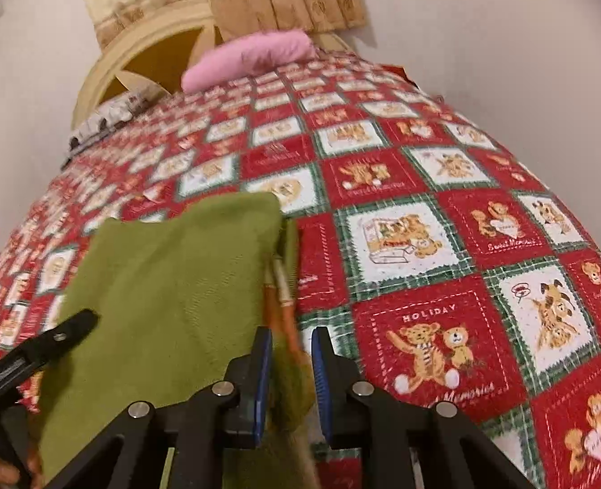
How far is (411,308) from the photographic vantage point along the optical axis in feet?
0.52

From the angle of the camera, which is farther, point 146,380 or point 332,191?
point 332,191

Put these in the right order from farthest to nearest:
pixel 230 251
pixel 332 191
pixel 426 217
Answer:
pixel 332 191 > pixel 426 217 > pixel 230 251

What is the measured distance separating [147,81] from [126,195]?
133.8 centimetres

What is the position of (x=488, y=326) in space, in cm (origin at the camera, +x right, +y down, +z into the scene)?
(11.5, 4.7, 13.5)

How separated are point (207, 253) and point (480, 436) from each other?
0.17 m

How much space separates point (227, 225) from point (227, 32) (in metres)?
1.47

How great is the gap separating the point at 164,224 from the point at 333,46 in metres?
1.47

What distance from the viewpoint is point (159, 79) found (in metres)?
1.23

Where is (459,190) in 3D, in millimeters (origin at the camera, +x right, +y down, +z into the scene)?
(150, -53, 228)

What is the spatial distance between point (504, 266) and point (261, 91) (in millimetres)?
695

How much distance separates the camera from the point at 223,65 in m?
0.87

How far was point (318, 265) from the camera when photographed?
7.78 inches

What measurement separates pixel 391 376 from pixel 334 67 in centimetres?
87.3

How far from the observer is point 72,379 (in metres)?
0.12

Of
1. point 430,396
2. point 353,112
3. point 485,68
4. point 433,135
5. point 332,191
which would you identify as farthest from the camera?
point 485,68

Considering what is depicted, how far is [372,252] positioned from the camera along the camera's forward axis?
19.5cm

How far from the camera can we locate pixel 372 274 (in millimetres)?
182

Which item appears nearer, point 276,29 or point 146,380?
point 146,380

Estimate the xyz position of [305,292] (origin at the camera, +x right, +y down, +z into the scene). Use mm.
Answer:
(4, 32, 183)

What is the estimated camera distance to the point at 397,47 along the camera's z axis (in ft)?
4.13

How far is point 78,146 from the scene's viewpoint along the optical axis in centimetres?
108.7

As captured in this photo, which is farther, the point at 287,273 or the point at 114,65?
the point at 114,65
